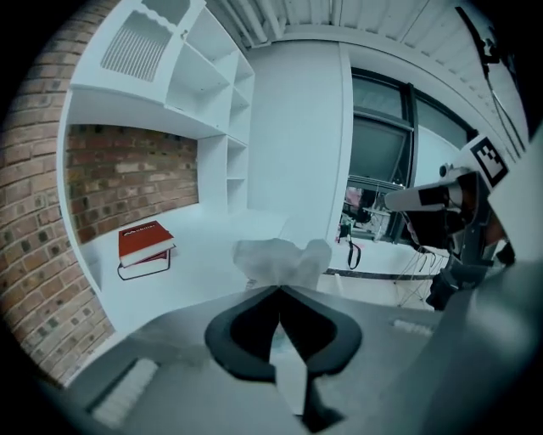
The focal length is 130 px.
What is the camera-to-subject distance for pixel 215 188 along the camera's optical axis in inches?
28.41

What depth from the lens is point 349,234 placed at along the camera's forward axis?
1272mm

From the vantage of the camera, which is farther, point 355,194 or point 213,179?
point 355,194

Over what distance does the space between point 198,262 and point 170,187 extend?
567 millimetres

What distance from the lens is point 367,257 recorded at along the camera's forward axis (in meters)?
1.21

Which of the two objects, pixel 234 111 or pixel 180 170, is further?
pixel 234 111

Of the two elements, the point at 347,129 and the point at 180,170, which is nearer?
the point at 180,170

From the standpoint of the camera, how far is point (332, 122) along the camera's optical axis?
93.6cm

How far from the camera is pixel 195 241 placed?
469mm

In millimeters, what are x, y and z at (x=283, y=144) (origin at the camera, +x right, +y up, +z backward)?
(72, 697, -1079)

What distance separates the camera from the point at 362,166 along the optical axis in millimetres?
1278

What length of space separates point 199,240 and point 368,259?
1575 millimetres

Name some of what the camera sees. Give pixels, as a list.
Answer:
- crumpled tissue [282, 260]

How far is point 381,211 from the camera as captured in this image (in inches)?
55.11

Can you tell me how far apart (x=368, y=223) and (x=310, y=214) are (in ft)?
3.06

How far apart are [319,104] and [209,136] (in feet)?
3.31

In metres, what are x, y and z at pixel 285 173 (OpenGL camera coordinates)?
(0.089, 0.438, -1.158)

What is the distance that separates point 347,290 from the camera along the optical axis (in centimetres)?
114.6
